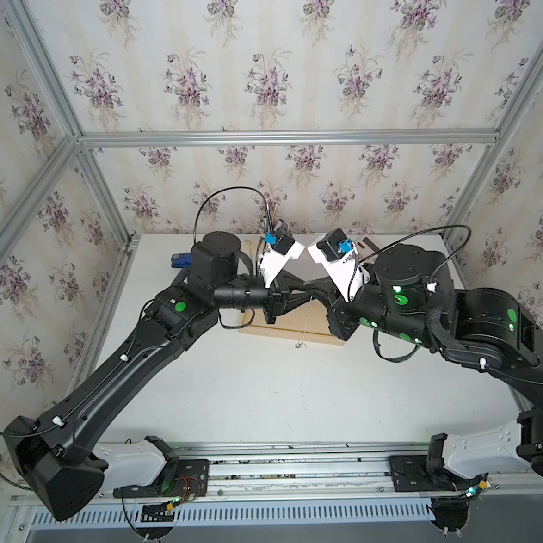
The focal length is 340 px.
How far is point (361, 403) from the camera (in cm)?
85.4
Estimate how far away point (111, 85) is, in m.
0.866
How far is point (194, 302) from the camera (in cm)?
49.2
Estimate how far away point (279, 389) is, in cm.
87.5
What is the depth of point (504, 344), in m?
0.332
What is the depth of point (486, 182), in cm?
106.7
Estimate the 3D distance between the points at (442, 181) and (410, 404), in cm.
70.6
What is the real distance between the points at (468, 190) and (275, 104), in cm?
68.8
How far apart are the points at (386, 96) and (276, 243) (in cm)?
65.7
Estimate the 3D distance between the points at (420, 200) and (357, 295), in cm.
87.1
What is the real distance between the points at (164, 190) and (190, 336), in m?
0.762
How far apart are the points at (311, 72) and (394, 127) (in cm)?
29.1
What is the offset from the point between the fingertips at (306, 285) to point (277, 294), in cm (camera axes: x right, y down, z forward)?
-4.7, 1.3, -1.7
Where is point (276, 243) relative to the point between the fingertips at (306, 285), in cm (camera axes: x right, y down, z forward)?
-4.9, -6.6, -2.0
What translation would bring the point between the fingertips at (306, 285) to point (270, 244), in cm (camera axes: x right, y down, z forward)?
-5.8, -6.5, -0.6
